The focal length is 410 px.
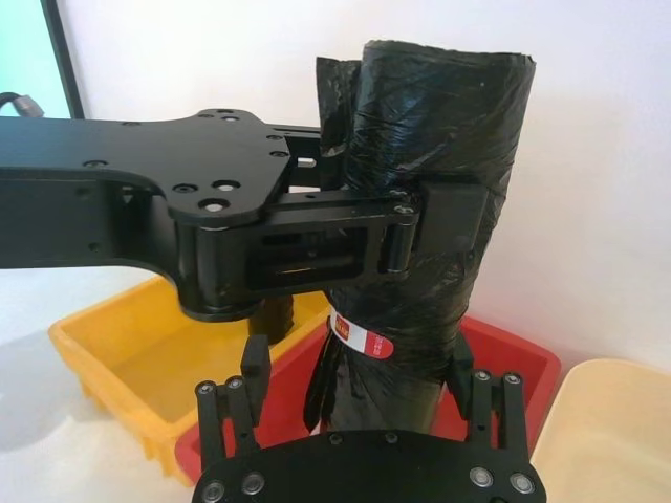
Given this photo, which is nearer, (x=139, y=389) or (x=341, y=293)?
(x=341, y=293)

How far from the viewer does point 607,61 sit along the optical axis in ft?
0.878

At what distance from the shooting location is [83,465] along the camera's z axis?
0.319 m

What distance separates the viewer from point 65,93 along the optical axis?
25.55 inches

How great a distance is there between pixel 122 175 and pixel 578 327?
36.6 centimetres

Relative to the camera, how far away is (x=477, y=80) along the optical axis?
0.095m

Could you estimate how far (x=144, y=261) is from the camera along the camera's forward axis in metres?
0.114

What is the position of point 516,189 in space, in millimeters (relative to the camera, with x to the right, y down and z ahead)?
(147, -52, 338)

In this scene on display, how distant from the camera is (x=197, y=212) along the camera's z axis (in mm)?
89

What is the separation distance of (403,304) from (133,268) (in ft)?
1.601

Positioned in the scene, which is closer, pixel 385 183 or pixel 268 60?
pixel 385 183

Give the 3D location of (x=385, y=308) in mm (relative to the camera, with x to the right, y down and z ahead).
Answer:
(15, 18, 131)

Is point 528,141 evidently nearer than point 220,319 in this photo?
No

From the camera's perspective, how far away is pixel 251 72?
455mm

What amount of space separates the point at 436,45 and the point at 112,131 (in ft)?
0.939

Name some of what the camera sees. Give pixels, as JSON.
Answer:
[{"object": "red-and-white label band", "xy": [363, 340]}]

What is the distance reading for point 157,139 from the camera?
0.415ft
